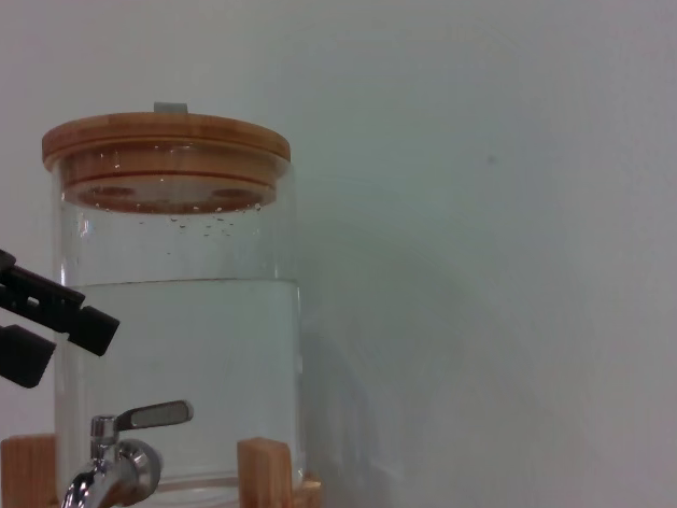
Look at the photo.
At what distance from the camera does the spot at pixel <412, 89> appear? Around 19.2 inches
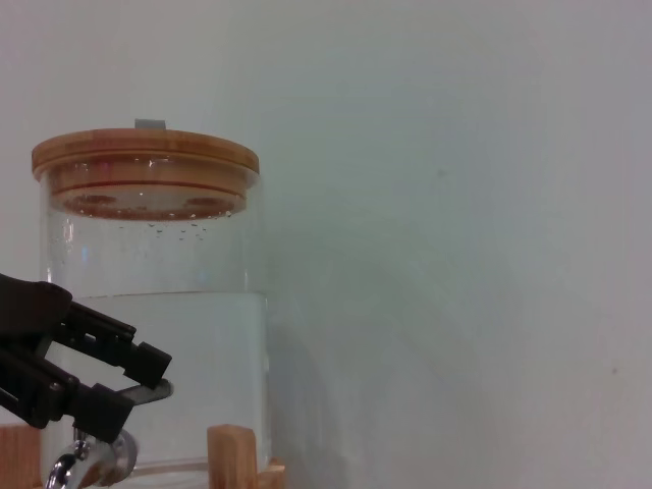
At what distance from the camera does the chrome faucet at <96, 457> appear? Around 13.3 inches
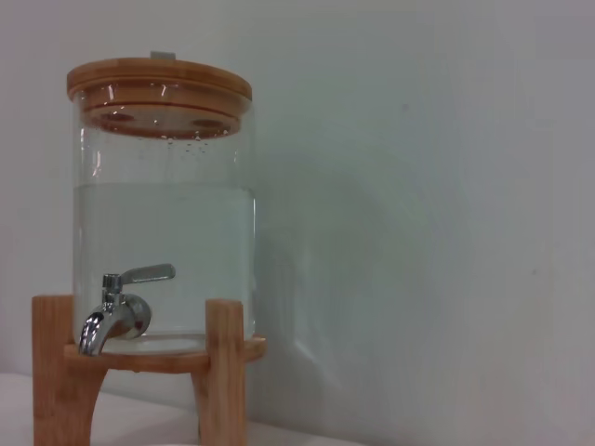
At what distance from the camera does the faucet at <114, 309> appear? Around 15.5 inches
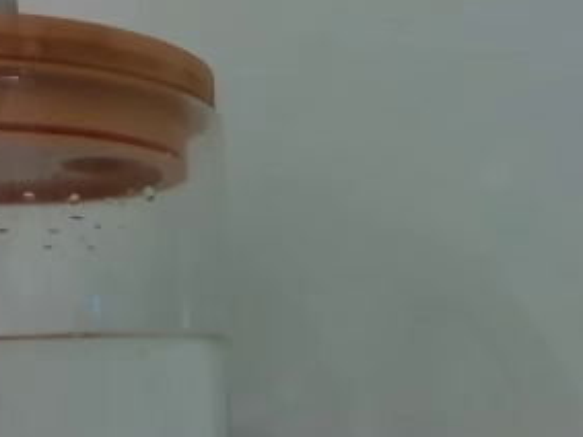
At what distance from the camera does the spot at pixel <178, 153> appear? Around 16.3 inches
